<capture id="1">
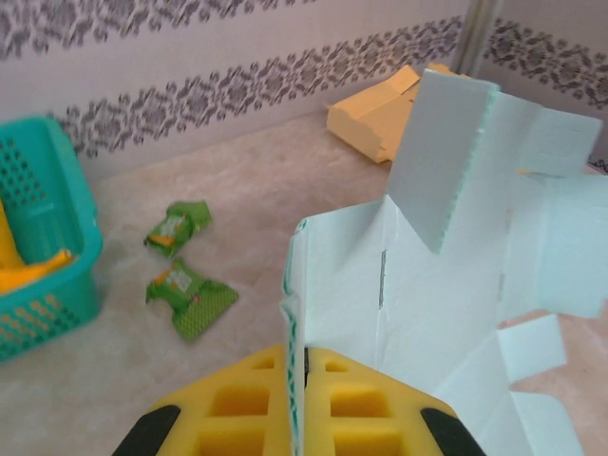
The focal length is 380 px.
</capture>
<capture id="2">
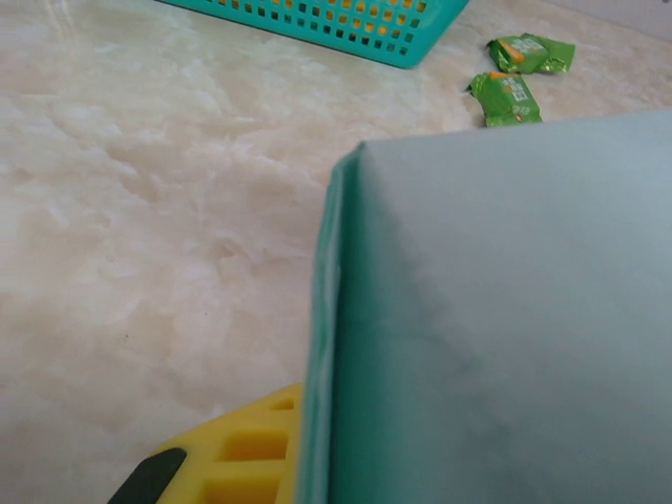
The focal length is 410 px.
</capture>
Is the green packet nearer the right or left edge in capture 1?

Left

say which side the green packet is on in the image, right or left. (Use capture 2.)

Right

